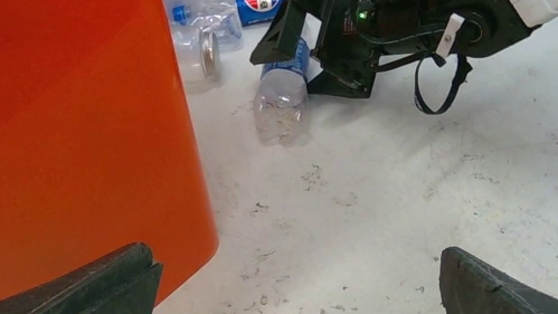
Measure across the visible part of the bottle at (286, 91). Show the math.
True size ≈ 5.8 cm
Opposite edges: (257, 91), (306, 91)
Apparent size = 306 - 257 = 49 px
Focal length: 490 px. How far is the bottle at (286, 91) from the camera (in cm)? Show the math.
Distance from the camera = focal length × true size / apparent size = 490 × 5.8 / 49 = 58.0 cm
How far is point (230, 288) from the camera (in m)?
0.459
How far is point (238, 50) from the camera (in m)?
0.676
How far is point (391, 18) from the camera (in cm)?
44.4
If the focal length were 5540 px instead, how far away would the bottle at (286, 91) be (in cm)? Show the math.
Distance from the camera = focal length × true size / apparent size = 5540 × 5.8 / 49 = 655.8 cm
